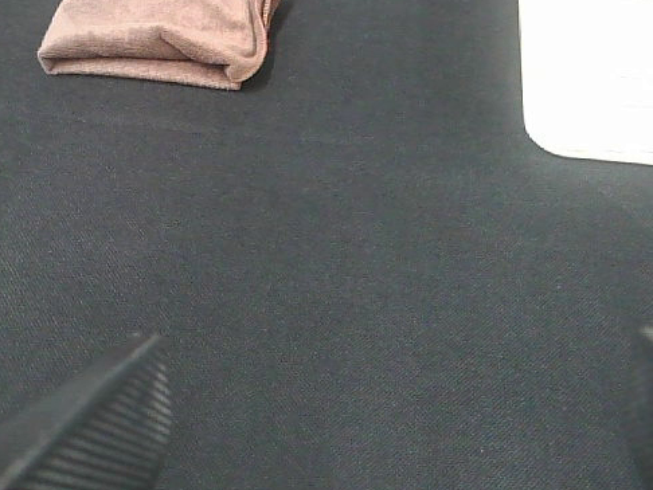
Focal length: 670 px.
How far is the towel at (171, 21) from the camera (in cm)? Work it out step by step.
Actual size ≈ 15.3 cm
Opposite edges: (56, 9), (266, 32)
Size in pixels = √((266 - 56)² + (32 - 9)²) = 211 px
Distance from the camera = focal length · actual size / size in pixels = 670 · 15.3 / 211 = 48.6 cm
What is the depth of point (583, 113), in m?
0.390
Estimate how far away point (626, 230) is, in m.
0.392
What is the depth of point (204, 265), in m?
0.368
